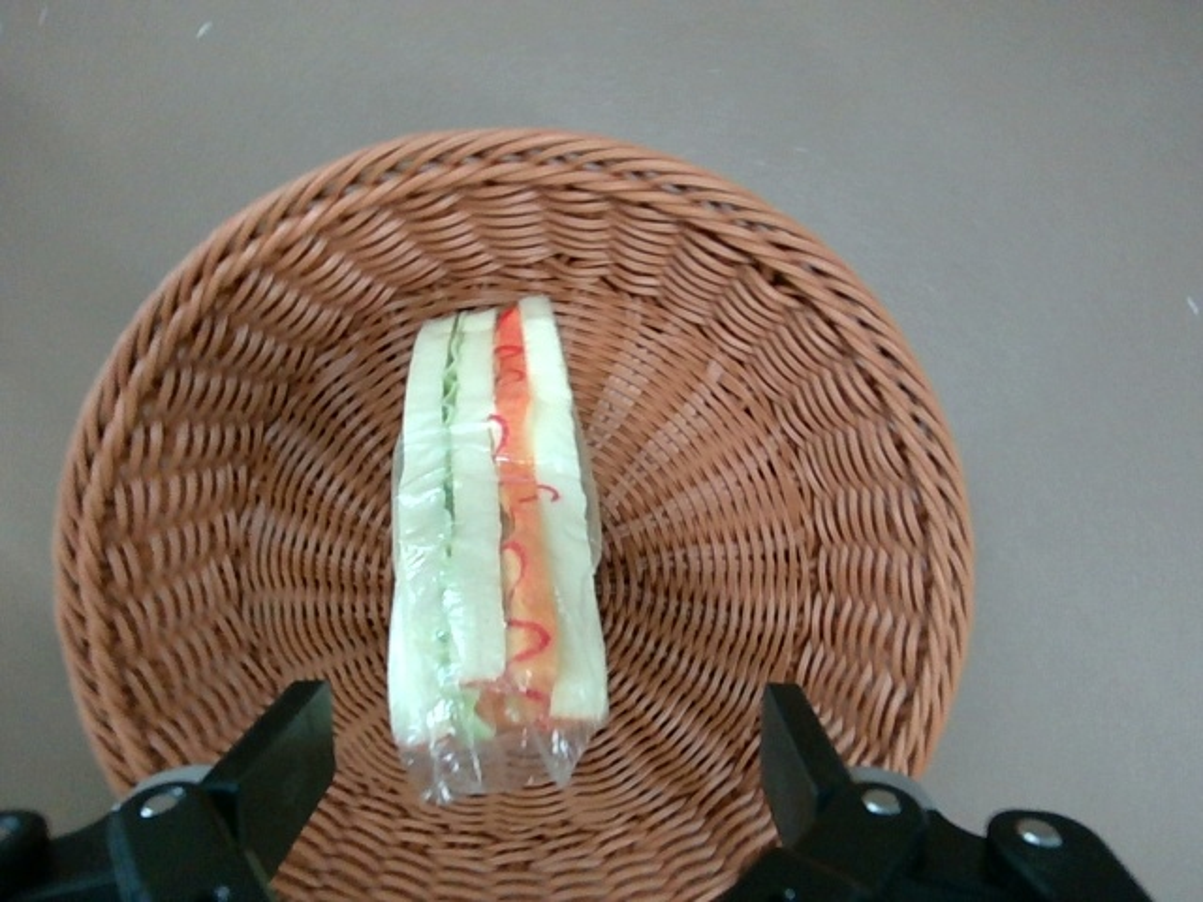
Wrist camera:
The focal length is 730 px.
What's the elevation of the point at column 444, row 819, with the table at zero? 1.7 cm
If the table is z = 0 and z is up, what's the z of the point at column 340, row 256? 4.1 cm
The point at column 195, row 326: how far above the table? 5.4 cm
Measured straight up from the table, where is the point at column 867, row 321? 5.3 cm
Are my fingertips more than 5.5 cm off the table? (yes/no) yes
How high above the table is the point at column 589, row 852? 2.3 cm
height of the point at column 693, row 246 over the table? 4.3 cm
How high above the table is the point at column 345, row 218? 5.1 cm
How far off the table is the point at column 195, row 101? 0.0 cm
